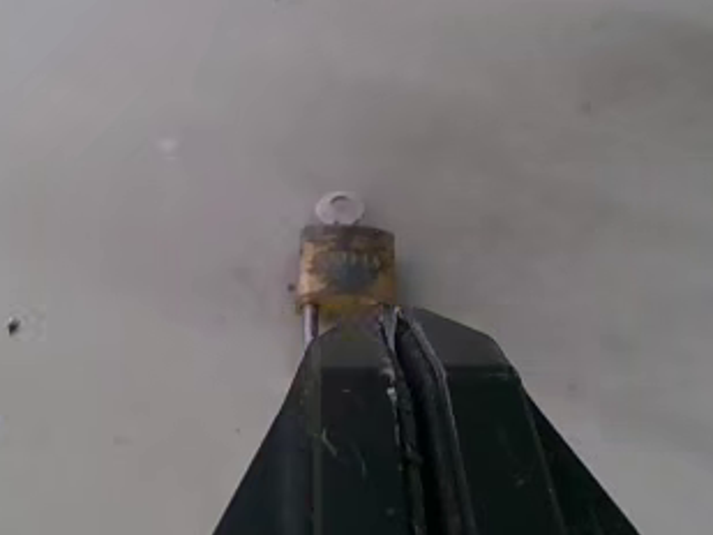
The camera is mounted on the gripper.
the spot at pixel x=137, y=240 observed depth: 229 mm
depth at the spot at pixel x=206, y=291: 221 mm
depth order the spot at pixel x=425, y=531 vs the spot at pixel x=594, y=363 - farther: The spot at pixel x=594, y=363
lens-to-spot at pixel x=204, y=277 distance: 223 mm
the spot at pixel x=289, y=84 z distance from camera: 275 mm
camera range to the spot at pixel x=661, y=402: 213 mm
